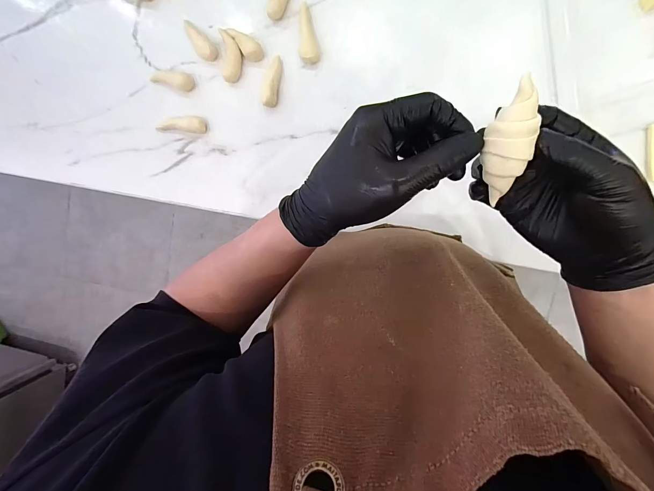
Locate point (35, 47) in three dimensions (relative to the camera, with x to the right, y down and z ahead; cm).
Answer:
(-55.8, -38.0, 59.0)

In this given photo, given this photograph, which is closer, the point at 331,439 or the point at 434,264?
the point at 331,439

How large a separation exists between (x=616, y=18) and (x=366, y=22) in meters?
0.357

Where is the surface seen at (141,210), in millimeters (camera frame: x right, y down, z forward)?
(-1024, -191, 1700)

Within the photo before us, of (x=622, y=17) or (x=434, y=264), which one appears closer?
(x=434, y=264)

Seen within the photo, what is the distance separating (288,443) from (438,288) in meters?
0.161

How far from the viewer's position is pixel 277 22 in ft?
1.691

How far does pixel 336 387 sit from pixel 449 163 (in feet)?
0.508

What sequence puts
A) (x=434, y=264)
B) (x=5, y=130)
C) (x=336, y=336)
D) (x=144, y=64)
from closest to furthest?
(x=336, y=336) → (x=434, y=264) → (x=144, y=64) → (x=5, y=130)

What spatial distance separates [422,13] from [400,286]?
18.05 inches

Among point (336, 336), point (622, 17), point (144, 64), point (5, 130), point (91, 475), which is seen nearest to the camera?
point (91, 475)

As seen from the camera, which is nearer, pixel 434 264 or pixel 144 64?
pixel 434 264

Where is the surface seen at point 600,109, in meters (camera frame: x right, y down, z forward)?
(0.409, -0.204, 0.461)

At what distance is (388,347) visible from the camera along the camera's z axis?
0.202m

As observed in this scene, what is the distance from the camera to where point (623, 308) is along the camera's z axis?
0.785 feet

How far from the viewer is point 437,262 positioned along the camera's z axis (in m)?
0.292

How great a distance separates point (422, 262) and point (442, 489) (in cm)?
19.6

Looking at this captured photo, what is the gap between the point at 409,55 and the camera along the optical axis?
1.594ft

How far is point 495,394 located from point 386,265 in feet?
0.562

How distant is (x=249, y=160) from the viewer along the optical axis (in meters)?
0.544

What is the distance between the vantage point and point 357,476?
138 mm

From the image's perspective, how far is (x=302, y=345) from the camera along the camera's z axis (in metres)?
0.200

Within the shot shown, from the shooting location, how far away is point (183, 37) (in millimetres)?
544
